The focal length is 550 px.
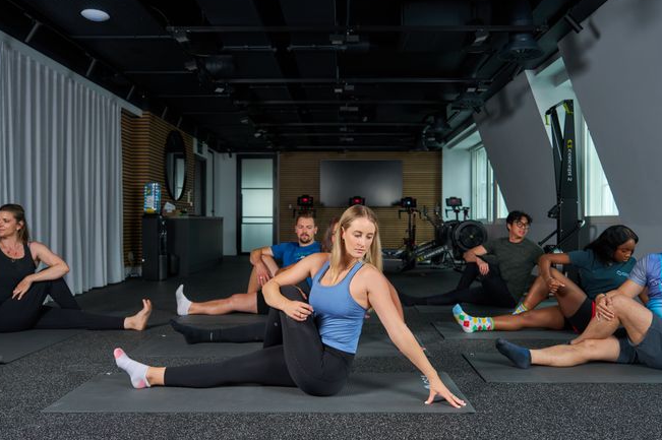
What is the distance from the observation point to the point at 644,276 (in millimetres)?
3195

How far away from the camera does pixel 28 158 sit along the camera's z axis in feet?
19.1

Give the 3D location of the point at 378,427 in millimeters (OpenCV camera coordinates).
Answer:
(208, 901, 2376)

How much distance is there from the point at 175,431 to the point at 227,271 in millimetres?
7958

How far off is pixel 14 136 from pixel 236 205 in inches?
358

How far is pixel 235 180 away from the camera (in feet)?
48.2

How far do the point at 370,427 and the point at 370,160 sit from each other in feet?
40.0

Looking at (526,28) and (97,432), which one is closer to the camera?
(97,432)

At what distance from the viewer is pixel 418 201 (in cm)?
1443

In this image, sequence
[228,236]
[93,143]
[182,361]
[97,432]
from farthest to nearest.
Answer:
[228,236] > [93,143] > [182,361] > [97,432]

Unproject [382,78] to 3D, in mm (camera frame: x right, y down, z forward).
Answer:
(685, -1866, 7247)

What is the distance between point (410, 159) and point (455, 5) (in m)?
8.86

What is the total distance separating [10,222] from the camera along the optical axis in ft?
14.1

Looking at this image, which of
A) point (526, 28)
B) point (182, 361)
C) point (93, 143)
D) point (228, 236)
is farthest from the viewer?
point (228, 236)

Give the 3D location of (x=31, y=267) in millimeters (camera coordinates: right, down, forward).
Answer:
(-2435, 388, 4440)

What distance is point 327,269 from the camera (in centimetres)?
265

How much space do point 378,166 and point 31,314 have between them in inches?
422

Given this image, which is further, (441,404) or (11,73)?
(11,73)

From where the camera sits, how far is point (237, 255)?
47.7 feet

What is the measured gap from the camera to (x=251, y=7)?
16.9ft

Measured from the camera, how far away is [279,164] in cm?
1474

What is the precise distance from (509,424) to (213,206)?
12320mm

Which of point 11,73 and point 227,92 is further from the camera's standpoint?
point 227,92
